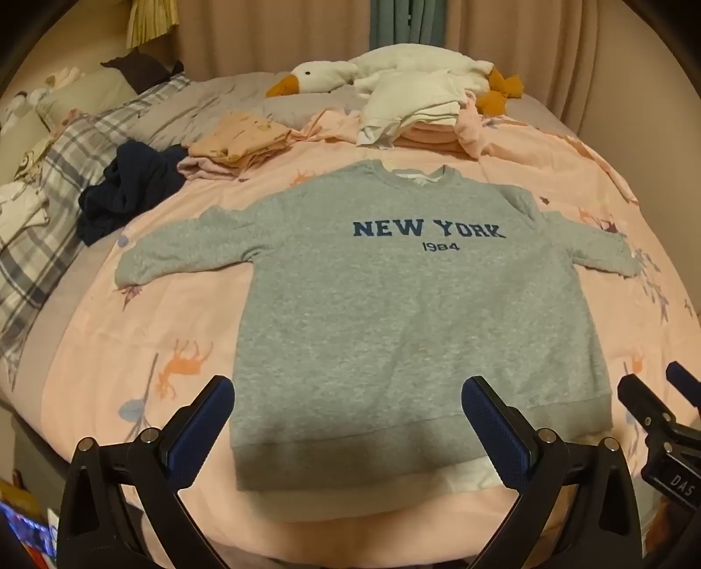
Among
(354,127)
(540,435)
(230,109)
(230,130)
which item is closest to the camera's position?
(540,435)

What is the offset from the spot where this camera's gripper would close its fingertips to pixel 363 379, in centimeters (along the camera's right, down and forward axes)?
(1.2, 3.4, 9.5)

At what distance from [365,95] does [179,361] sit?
0.843 meters

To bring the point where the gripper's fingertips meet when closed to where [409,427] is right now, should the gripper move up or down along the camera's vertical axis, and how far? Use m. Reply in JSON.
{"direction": "down", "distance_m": 0.065}

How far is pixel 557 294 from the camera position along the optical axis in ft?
0.904

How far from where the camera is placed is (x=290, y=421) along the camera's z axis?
202mm

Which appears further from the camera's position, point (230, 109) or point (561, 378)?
point (230, 109)

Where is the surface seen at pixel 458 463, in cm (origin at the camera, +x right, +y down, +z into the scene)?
(8.5, 12.7, 17.0)

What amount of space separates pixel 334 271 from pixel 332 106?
0.514 meters

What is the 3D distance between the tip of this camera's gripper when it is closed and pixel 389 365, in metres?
0.110

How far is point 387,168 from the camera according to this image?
0.467m

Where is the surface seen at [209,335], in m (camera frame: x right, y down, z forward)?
(-0.153, 0.039, 0.266)

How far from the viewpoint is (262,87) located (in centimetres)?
82.0

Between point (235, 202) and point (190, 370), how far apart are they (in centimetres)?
29.5

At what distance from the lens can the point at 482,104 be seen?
0.584 meters

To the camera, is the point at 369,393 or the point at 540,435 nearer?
the point at 540,435

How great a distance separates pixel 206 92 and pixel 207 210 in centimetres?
74.8

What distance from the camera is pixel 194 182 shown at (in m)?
0.468

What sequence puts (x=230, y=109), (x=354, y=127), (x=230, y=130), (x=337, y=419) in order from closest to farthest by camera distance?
1. (x=337, y=419)
2. (x=230, y=130)
3. (x=354, y=127)
4. (x=230, y=109)

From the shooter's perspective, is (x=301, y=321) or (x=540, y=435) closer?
(x=540, y=435)

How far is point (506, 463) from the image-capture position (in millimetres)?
64

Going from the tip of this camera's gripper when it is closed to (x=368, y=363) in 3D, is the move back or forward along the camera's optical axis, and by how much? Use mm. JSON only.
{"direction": "forward", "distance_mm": 105}

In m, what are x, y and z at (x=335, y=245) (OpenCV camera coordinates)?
(-0.017, -0.069, 0.332)

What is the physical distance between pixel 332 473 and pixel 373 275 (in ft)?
0.680

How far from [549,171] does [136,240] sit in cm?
94.0

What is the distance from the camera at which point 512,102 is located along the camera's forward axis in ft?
2.470

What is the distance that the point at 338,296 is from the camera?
0.286 meters
